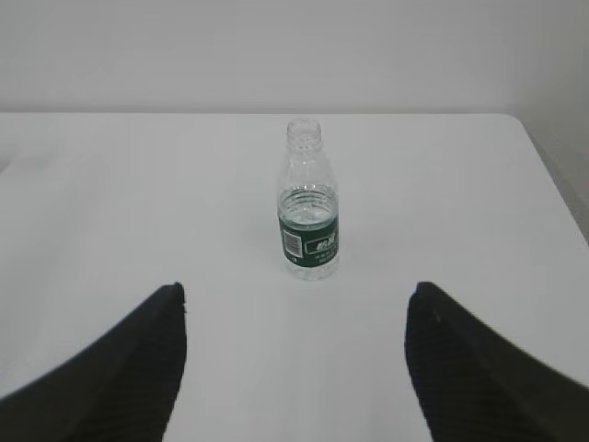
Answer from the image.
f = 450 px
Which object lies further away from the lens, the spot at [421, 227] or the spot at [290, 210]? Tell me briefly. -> the spot at [421, 227]
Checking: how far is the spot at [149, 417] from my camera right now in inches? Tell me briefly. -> Maybe 3.7 inches.
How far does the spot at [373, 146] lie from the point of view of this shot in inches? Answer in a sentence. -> It's about 26.0 inches away.
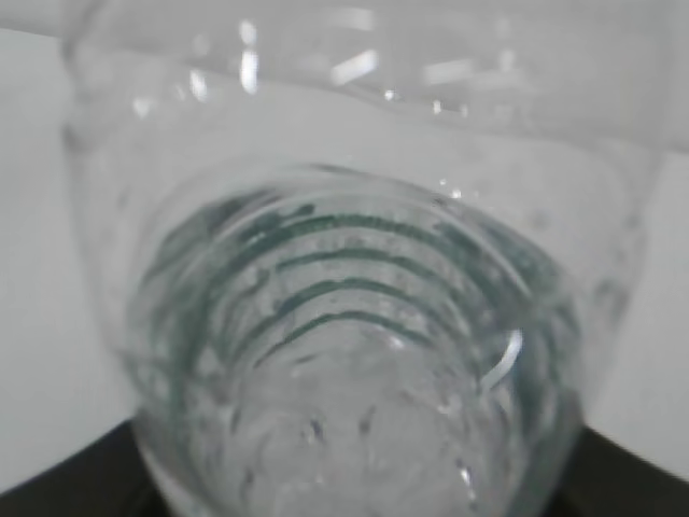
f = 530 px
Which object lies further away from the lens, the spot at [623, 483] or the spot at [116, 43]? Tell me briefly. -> the spot at [116, 43]
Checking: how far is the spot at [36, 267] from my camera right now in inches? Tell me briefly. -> Maybe 10.9 inches.
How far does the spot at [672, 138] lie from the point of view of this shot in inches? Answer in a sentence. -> It's about 15.8 inches away.
